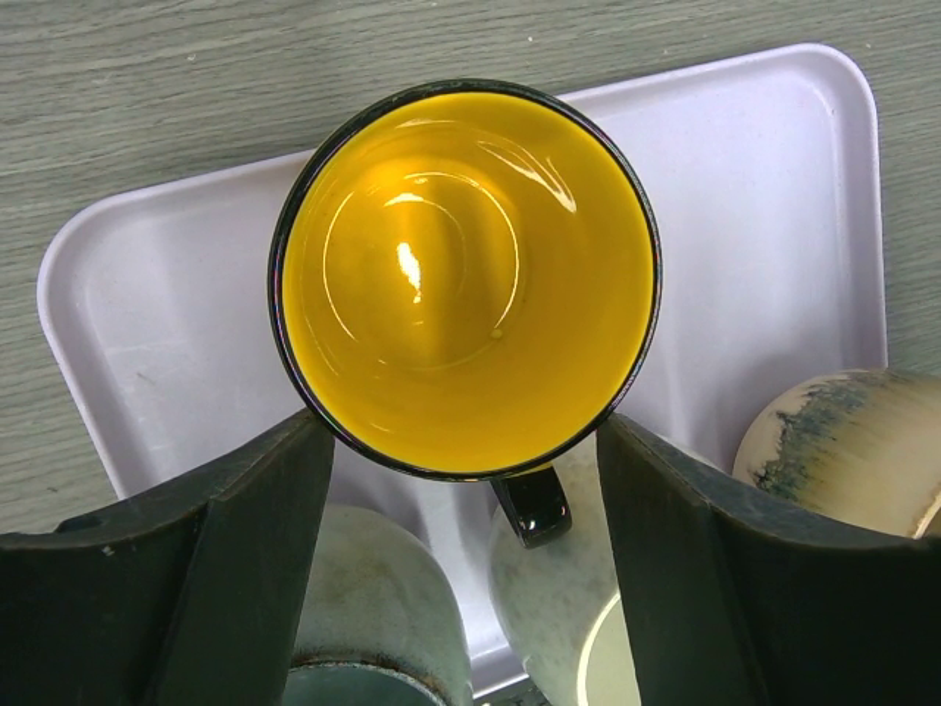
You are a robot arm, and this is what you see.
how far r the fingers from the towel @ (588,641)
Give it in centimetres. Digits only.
towel not found

Find a grey-green cup. Give the pixel, then the depth in centimetres.
(368,618), 14.4 centimeters

How far forward is the yellow cup @ (463,272), measured from the fingertips along where the gripper points (centimetres)? Digits only.
5.4

